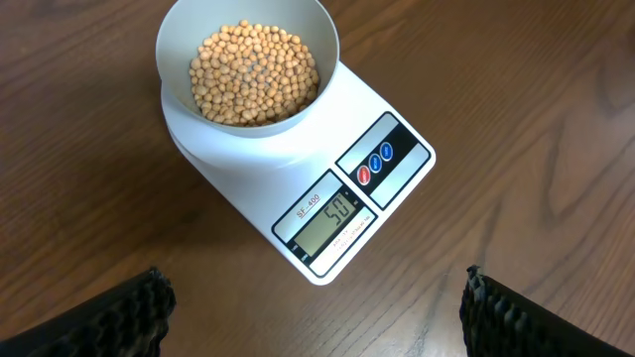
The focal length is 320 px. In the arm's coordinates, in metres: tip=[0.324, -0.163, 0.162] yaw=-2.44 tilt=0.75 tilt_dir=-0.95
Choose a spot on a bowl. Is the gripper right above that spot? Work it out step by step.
Bowl: pixel (194, 19)
Spot straight below the gripper: (304, 282)
Gap right in the image ≈ -0.083 m
Gap up in the image ≈ 0.179 m
Image right, in the arm's axes = (cos(yaw), sin(yaw)) = (cos(-2.44), sin(-2.44)) = (-0.764, -0.645)
Image up, in the arm's axes = (-sin(yaw), cos(yaw)) = (0.645, -0.764)
Move = gap right × image right + gap up × image up = -0.083 × (-0.764, -0.645) + 0.179 × (0.645, -0.764) = (0.179, -0.083) m
New position = tip + move = (0.324, -0.163) + (0.179, -0.083) = (0.503, -0.246) m
Length of the move = √(0.179² + (-0.083)²) = 0.197 m
Lined up (within 0.02 m)? 0.197 ≥ 0.02, so no
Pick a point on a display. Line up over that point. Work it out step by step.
Display: pixel (338, 209)
Spot straight below the gripper: (304, 282)
Gap right in the image ≈ 0.026 m
Gap up in the image ≈ 0.055 m
Image right, in the arm's axes = (cos(yaw), sin(yaw)) = (cos(-2.44), sin(-2.44)) = (-0.764, -0.645)
Image up, in the arm's axes = (-sin(yaw), cos(yaw)) = (0.645, -0.764)
Move = gap right × image right + gap up × image up = 0.026 × (-0.764, -0.645) + 0.055 × (0.645, -0.764) = (0.016, -0.059) m
New position = tip + move = (0.324, -0.163) + (0.016, -0.059) = (0.340, -0.222) m
Length of the move = √(0.016² + (-0.059)²) = 0.061 m
Lined up before the move (within 0.02 m)? 0.061 ≥ 0.02, so no
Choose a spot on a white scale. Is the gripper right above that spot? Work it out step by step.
White scale: pixel (318, 179)
Spot straight below the gripper: (304, 282)
Gap right in the image ≈ 0.010 m
Gap up in the image ≈ 0.078 m
Image right, in the arm's axes = (cos(yaw), sin(yaw)) = (cos(-2.44), sin(-2.44)) = (-0.764, -0.645)
Image up, in the arm's axes = (-sin(yaw), cos(yaw)) = (0.645, -0.764)
Move = gap right × image right + gap up × image up = 0.010 × (-0.764, -0.645) + 0.078 × (0.645, -0.764) = (0.043, -0.066) m
New position = tip + move = (0.324, -0.163) + (0.043, -0.066) = (0.367, -0.229) m
Length of the move = √(0.043² + (-0.066)²) = 0.079 m
Lined up (within 0.02 m)? 0.079 ≥ 0.02, so no
